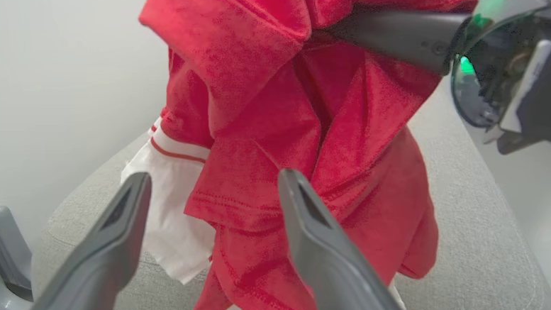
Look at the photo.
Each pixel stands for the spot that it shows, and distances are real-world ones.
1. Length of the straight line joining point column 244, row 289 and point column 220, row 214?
0.050 m
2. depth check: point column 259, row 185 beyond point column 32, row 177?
no
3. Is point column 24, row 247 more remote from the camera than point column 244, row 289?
yes
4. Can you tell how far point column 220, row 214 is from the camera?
0.184 m
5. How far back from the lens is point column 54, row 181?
0.711 m
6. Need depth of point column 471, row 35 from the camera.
0.148 m
